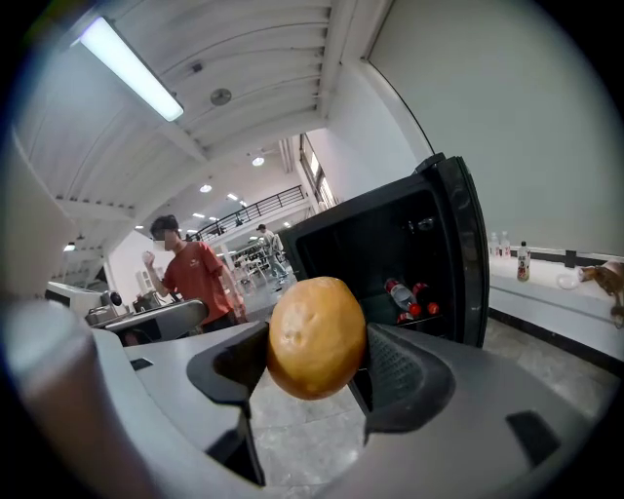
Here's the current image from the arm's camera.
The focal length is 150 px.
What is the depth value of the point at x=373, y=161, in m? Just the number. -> 1.542
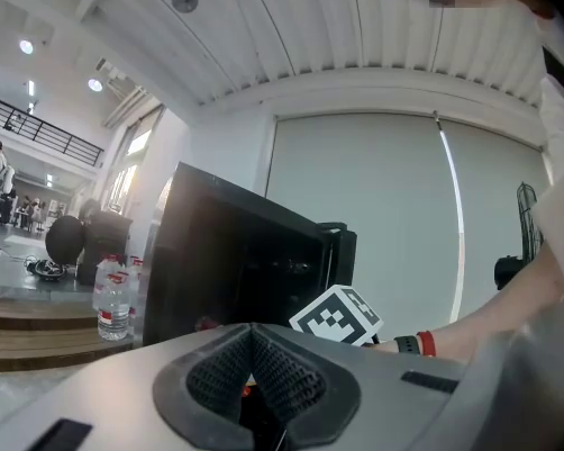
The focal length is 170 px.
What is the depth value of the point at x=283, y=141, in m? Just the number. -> 1.956
